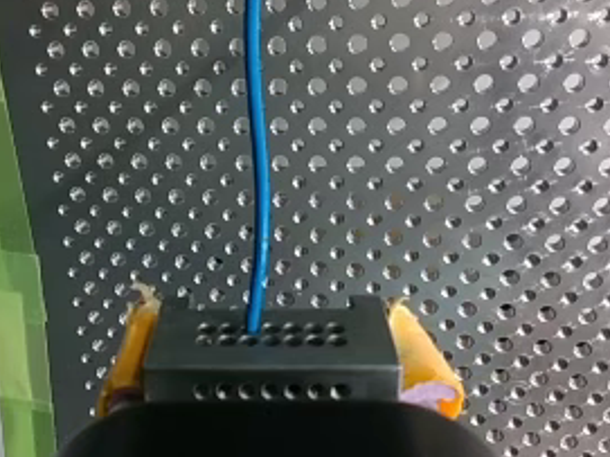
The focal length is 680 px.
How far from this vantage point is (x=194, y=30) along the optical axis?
13.44 inches

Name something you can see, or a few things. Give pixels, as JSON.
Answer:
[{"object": "connector", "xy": [271, 361]}]

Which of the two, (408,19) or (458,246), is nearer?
(408,19)

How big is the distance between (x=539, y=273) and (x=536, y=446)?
109 mm

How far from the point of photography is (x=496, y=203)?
35.1 centimetres

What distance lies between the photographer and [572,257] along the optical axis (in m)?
0.356

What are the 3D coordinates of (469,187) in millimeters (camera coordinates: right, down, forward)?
(83, -20, 351)

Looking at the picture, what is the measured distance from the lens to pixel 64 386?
0.433 metres

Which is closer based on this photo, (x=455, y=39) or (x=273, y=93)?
(x=455, y=39)

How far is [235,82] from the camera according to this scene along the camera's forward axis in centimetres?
34.8

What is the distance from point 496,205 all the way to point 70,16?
24.0 cm

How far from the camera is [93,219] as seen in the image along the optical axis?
38.8cm

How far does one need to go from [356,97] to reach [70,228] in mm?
183

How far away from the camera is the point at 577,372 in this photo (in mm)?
378

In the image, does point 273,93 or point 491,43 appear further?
point 273,93

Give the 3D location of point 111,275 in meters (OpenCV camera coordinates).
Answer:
(-0.116, 0.028, 0.399)

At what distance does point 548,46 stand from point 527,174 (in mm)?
61

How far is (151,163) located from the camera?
1.214ft
